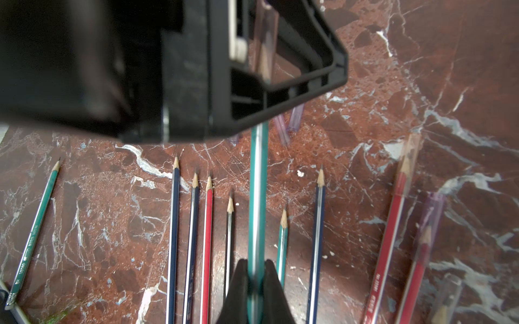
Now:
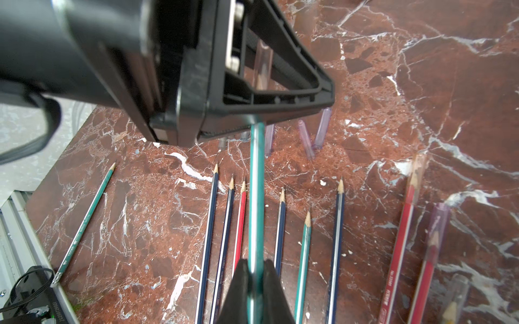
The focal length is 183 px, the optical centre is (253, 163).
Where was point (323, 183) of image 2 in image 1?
[300, 174]
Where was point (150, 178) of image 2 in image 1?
[102, 177]
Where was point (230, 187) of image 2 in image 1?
[194, 184]
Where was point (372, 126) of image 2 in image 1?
[358, 99]
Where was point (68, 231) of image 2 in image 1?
[17, 245]
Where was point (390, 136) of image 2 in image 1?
[378, 111]
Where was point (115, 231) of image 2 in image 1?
[69, 242]
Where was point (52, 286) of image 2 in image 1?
[7, 308]
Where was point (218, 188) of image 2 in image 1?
[180, 186]
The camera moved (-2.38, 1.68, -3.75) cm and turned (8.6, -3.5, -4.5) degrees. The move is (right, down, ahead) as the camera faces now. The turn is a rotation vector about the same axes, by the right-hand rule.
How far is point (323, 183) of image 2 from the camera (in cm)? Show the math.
Match in image 1: (300, 174)
Lens distortion: small
Without the rotation = (300, 174) rotated by (-8.6, 3.5, 4.5) degrees = (311, 207)
Disparity in y = 207 − 183 = 24 px
Pixels from centre = 207 − 163 = 44 px
Depth = (focal length × move down − pixels from centre × move ahead) ÷ disparity = (183 × 1.68 − 44 × (-3.75)) ÷ 24 = (307.44 − (-165)) ÷ 24 = 472.44 ÷ 24 = 19.7 cm
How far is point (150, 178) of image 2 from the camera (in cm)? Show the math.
Match in image 1: (102, 177)
Lens distortion: small
Without the rotation = (102, 177) rotated by (-8.6, 3.5, 4.5) degrees = (116, 193)
Disparity in x = 116 − 150 = -34 px
Pixels from centre = 116 − 253 = -137 px
Depth = (focal length × move right − pixels from centre × move ahead) ÷ disparity = (183 × (-2.38) − (-137) × (-3.75)) ÷ (-34) = (-435.54 − 513.75) ÷ (-34) = -949.29 ÷ (-34) = 27.9 cm
